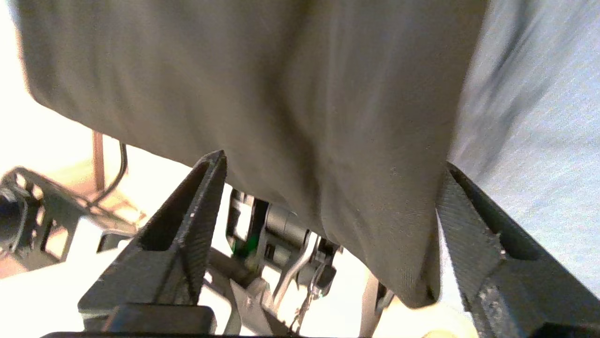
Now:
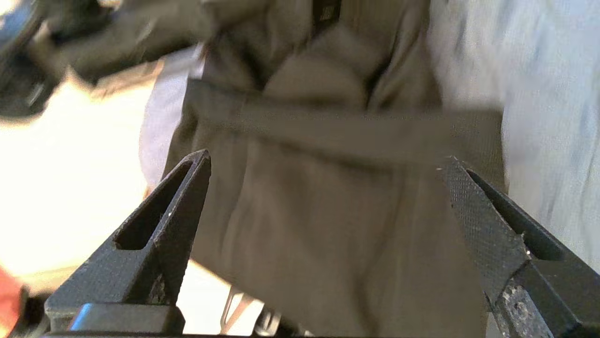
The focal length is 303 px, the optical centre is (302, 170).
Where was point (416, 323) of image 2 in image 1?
[355, 116]
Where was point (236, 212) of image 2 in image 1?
[87, 20]
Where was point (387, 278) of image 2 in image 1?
[309, 58]
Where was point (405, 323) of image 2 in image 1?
[339, 122]
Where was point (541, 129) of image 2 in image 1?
out of view
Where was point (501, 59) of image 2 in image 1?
out of view
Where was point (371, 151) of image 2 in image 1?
out of view
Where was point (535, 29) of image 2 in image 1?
out of view
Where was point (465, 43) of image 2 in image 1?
out of view
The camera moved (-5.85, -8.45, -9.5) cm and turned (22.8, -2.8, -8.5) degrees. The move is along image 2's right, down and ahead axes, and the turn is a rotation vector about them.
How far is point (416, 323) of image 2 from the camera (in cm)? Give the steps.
Match in image 1: (355, 116)
Lens distortion: small
Corrected for the turn = (355, 116) rotated by (-22.8, 2.8, 8.5) degrees = (370, 248)
Parallax in y = 248 - 323 = -75 px
Pixels from centre = 248 - 170 = 78 px
Depth = (focal length · move down - pixels from centre · move ahead) / parallax = (303 · (-8.45) - 78 · (-9.5)) / (-75) = (-2560.35 - (-741)) / (-75) = -1819.35 / (-75) = 24.3 cm
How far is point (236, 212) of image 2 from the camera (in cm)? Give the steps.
Match in image 1: (87, 20)
Lens distortion: small
Corrected for the turn = (87, 20) rotated by (-22.8, 2.8, 8.5) degrees = (144, 129)
Parallax in x = 144 - 236 = -92 px
Pixels from centre = 144 - 302 = -158 px
Depth = (focal length · move right - pixels from centre · move ahead) / parallax = (303 · (-5.85) - (-158) · (-9.5)) / (-92) = (-1772.55 - 1501) / (-92) = -3273.55 / (-92) = 35.6 cm
